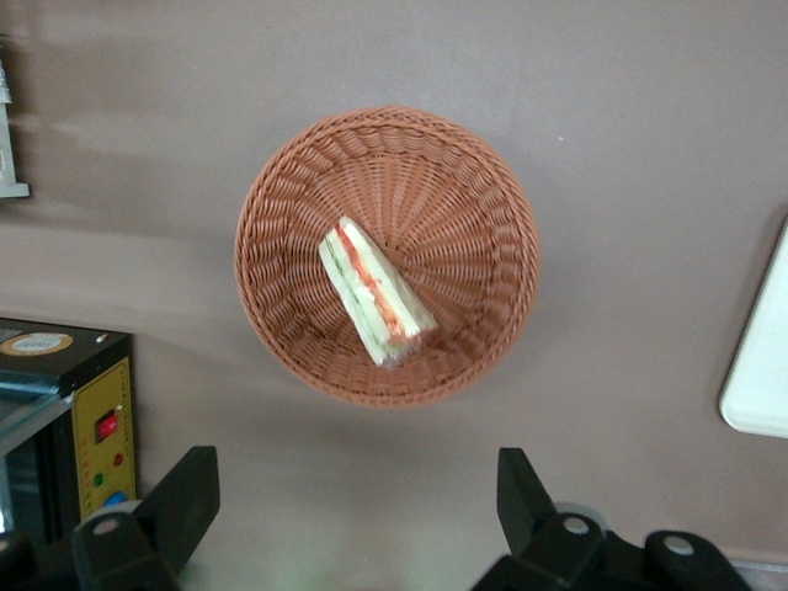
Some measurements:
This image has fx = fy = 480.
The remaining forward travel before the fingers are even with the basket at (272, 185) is 31 centimetres.
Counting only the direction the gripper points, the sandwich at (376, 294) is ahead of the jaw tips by 26 centimetres.
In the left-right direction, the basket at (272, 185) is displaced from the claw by 10 centimetres to the left.
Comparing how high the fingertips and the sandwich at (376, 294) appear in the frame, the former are lower.
